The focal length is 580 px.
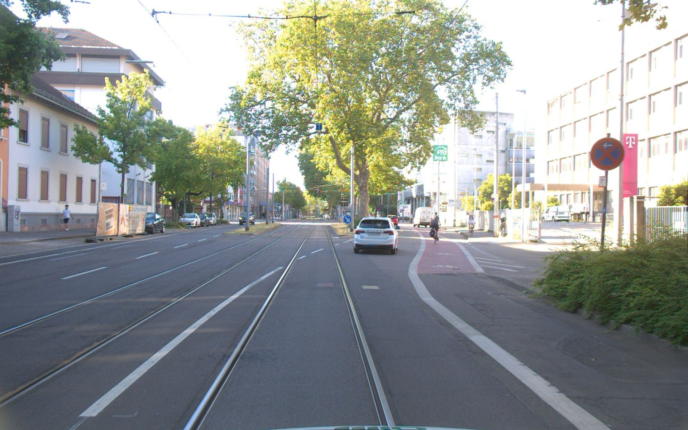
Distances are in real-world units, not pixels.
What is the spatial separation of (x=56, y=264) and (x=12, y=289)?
19.6ft

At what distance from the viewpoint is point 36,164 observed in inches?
1410

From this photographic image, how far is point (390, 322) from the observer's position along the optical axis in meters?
8.37

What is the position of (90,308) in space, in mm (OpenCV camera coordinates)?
(-4160, 1487, 9282)

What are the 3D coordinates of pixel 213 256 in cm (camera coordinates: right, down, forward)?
(-482, 152, 2043)

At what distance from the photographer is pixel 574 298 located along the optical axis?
33.0ft

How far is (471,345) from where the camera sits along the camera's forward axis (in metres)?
7.08

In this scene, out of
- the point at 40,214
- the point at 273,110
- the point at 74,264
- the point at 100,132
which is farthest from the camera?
the point at 273,110

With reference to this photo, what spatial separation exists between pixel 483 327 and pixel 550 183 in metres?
70.7

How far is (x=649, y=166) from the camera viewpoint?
65.2 metres

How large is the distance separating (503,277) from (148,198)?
53.8 metres

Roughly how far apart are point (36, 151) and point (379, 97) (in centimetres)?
2845

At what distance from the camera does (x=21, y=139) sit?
34.7 m

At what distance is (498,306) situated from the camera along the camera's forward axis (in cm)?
1009

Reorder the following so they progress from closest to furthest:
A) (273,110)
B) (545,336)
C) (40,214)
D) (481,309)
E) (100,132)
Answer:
(545,336), (481,309), (40,214), (100,132), (273,110)

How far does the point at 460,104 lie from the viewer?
52.1 meters

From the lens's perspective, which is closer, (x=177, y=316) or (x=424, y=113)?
(x=177, y=316)

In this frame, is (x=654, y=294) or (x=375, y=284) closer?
(x=654, y=294)

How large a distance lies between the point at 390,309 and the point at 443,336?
6.71 feet

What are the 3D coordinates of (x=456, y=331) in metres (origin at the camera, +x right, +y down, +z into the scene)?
(1.45, 1.56, 7.87)

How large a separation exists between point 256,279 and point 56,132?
31251mm

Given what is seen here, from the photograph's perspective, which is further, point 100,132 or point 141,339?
point 100,132

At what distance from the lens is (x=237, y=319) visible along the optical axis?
8.44m
